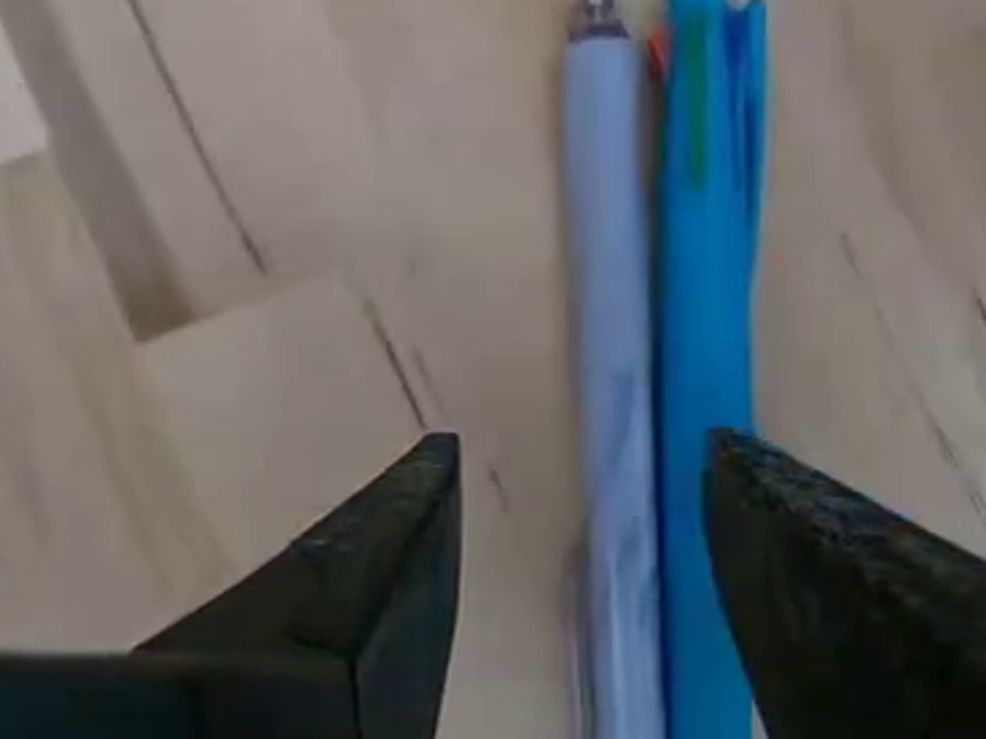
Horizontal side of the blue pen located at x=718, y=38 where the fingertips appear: left
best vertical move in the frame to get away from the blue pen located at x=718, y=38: down
